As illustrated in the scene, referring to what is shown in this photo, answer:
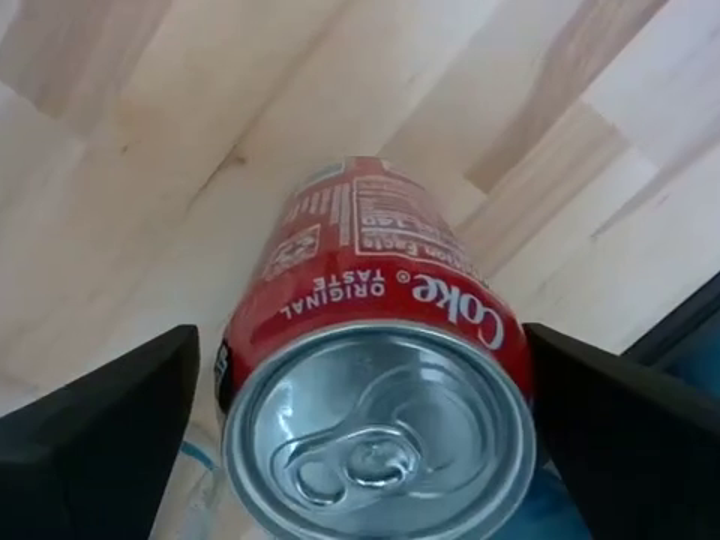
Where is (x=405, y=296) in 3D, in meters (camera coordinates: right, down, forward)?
(0.007, 0.004, 0.083)

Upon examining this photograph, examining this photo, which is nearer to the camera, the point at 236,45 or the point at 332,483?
the point at 332,483

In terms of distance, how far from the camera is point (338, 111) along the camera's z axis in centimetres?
18.0

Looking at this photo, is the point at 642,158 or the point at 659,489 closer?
the point at 659,489

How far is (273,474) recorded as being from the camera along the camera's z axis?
0.09 meters

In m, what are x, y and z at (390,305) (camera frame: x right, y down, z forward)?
(0.005, 0.006, 0.081)

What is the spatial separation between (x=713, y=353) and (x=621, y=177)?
0.10 metres

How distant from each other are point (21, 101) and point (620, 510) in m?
0.22

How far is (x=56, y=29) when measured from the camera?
164 mm

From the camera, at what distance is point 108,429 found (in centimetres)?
6.8

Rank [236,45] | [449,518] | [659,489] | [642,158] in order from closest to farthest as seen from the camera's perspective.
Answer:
[659,489]
[449,518]
[236,45]
[642,158]

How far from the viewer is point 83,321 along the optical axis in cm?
21.0

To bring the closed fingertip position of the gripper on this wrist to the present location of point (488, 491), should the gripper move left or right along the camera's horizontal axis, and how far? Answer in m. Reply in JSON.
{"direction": "right", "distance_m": 0.020}

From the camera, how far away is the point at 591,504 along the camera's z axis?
0.09 meters

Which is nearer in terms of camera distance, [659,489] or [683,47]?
[659,489]

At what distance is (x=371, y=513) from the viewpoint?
0.09 m

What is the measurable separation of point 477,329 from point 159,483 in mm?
63

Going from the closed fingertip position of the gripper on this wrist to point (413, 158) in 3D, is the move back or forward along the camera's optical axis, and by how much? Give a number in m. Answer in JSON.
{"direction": "forward", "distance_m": 0.078}

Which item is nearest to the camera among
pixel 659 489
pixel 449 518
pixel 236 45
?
pixel 659 489

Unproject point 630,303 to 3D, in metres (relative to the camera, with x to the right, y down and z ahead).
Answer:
(0.115, 0.014, 0.216)

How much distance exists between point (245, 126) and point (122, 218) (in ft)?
0.21

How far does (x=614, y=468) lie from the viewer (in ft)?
0.26

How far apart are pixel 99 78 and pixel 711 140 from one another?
0.23m

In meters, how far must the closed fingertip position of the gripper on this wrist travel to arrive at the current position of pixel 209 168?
0.11

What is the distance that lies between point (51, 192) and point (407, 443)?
0.18 metres

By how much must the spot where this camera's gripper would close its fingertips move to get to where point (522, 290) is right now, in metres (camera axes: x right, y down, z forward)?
(0.066, -0.010, 0.102)

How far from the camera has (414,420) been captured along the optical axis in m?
0.09
